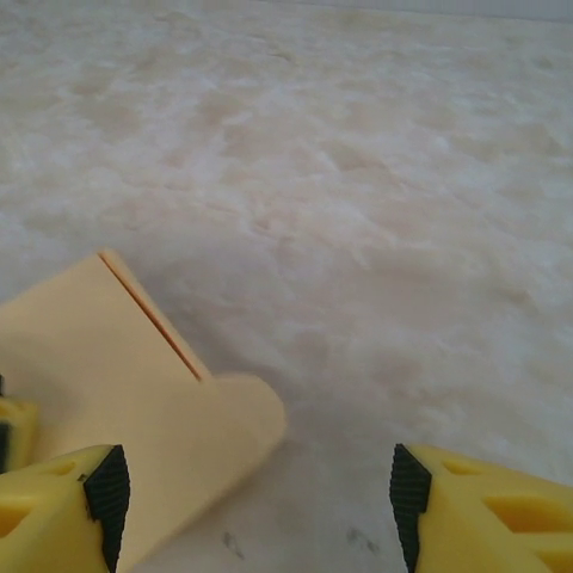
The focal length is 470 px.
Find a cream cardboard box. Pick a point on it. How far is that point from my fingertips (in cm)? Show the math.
Where the fingertips would meet: pixel (261, 469), depth ≈ 9.3 cm
Cream cardboard box: pixel (84, 346), depth ≈ 20.2 cm
Forward = object depth - fingertip depth = 20.2 - 9.3 = 10.9 cm
Right of the fingertips ≈ -7.6 cm
Down from the fingertips ≈ -1.2 cm
Distance = √(forward² + right² + down²) = √(10.9² + (-7.6)² + (-1.2)²) = 13.3 cm
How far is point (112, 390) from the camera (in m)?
0.188
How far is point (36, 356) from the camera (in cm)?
20.3
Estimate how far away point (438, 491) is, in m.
0.072
